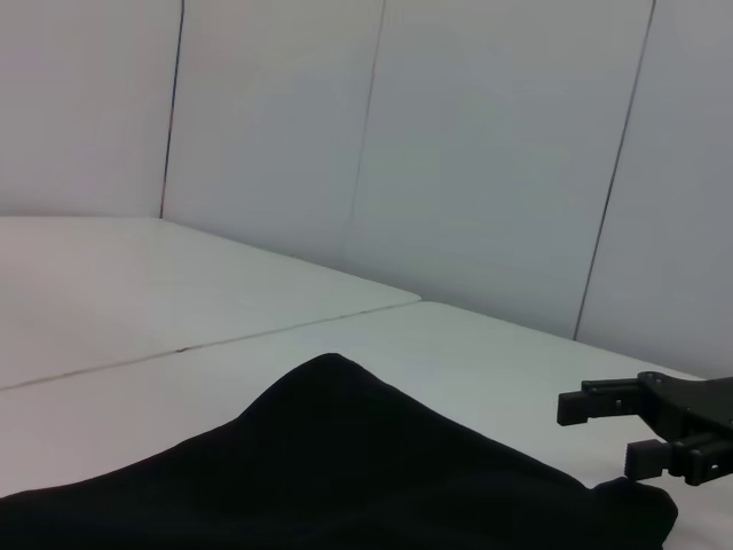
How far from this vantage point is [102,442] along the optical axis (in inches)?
16.42

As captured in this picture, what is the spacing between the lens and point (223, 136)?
1.159 metres

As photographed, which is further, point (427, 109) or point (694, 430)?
point (427, 109)

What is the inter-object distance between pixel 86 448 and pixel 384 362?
31.6cm

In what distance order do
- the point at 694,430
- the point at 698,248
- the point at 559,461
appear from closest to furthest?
the point at 694,430, the point at 559,461, the point at 698,248

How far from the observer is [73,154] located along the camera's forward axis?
3.589 feet

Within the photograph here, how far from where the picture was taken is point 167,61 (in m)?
1.168

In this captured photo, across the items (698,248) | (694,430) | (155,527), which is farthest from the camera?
(698,248)

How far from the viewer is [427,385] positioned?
62.1 centimetres

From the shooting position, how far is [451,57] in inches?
38.24

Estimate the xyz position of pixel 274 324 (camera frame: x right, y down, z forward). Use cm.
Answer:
(-8.8, 4.8, 72.8)

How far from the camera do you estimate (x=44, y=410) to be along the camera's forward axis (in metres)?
0.449

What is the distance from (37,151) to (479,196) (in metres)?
0.658

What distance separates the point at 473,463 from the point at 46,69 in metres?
0.912

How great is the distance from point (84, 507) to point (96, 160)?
2.923 ft

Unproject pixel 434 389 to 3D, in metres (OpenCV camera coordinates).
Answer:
(0.067, 0.097, 0.614)

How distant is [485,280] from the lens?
0.977 metres

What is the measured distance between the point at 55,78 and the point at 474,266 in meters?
0.676

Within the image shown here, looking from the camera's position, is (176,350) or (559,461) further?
(176,350)

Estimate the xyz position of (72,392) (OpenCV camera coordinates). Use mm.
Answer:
(-195, 77, 481)

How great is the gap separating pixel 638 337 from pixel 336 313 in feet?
1.255

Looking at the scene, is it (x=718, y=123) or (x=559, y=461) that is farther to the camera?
(x=718, y=123)

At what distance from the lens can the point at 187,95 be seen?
1.183m
